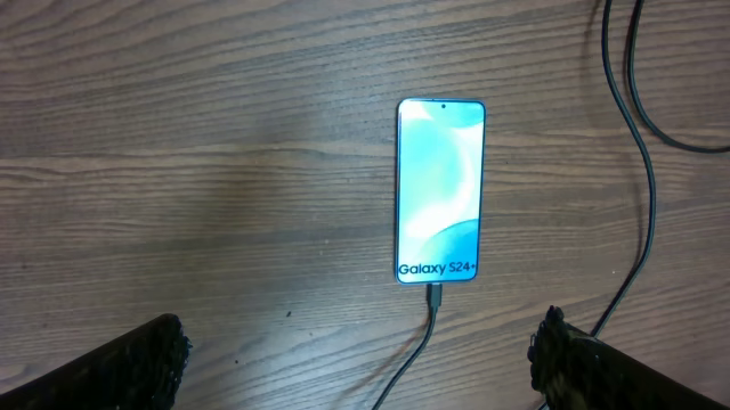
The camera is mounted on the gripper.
depth of the surface at (x=653, y=72)
I need it in inches. No need to be exact.
13
what depth is the surface at (x=73, y=187) at
I need it in inches. No need to be exact.
11
From the camera, how far is the surface at (x=48, y=38)? I need it in inches. No need to be exact.
10
How far off is the surface at (x=253, y=38) from whoever took this picture? I need it in inches. No need to be exact.
11
Which one is closer to the lens, the surface at (x=71, y=91) or the surface at (x=281, y=375), in this image?
surface at (x=71, y=91)
how far away is the surface at (x=366, y=171) from the camera in this shot
I need it in inches. No need to be exact.
12
